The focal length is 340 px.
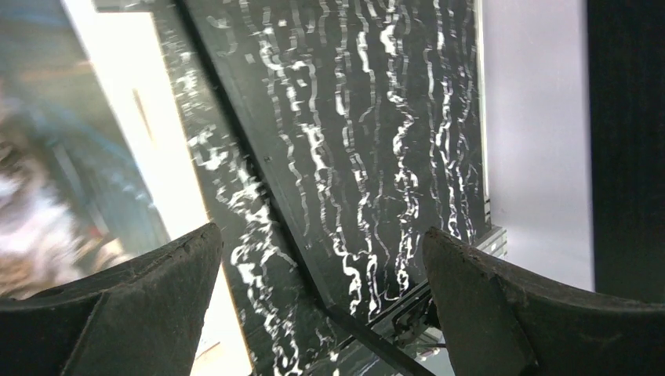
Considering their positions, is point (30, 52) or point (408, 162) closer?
point (30, 52)

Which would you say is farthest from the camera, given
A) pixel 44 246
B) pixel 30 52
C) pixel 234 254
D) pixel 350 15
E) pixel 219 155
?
pixel 350 15

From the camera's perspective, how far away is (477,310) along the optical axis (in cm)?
9.6

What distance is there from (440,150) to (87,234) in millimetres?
519

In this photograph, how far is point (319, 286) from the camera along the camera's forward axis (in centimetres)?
46.2

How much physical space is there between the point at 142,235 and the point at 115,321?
10.86 inches

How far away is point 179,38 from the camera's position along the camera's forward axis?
0.317 meters

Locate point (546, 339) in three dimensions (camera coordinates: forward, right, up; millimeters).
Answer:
(66, 43, -29)

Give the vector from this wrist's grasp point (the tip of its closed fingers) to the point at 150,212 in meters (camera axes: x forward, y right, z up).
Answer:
(0.171, -0.164, -0.003)

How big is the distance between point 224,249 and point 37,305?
12.67 inches

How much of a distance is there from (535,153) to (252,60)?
588mm

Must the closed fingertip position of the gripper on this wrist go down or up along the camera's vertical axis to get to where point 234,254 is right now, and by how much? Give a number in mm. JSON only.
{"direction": "down", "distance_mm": 54}

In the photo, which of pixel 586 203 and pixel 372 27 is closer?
pixel 372 27

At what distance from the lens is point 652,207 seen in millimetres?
557

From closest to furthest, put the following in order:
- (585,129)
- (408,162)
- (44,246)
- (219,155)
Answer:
(44,246) → (219,155) → (408,162) → (585,129)

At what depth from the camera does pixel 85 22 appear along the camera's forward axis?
0.271 metres

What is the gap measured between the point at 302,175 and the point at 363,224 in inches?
5.30

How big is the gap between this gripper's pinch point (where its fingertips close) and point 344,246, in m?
0.342

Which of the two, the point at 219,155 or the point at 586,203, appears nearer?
the point at 219,155

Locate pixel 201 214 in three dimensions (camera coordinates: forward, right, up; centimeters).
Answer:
(35.1, -12.9, -2.4)

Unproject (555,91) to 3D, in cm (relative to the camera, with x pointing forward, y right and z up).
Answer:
(60.7, 41.5, 18.1)

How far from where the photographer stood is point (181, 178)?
334 mm

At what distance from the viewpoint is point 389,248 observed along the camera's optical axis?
0.546 m

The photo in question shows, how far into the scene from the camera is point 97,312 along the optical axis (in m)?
0.069

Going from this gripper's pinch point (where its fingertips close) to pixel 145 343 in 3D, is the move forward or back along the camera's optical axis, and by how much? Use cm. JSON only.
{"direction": "back", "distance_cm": 6.2}

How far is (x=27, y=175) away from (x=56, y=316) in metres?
0.279

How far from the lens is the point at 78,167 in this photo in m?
0.282
